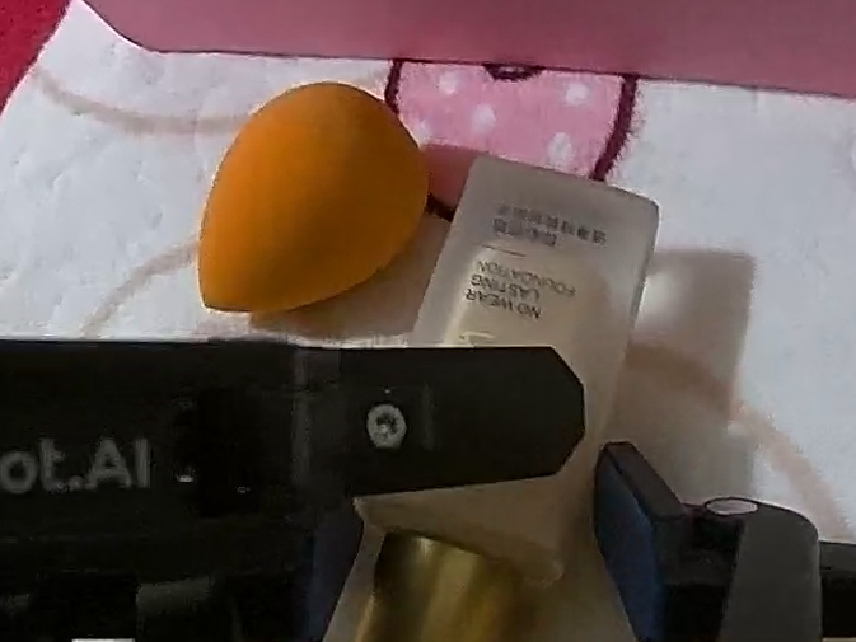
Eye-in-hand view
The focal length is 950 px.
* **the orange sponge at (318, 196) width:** 4.3 cm
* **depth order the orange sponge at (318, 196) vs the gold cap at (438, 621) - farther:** the orange sponge
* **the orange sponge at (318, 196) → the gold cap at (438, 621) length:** 8.3 cm
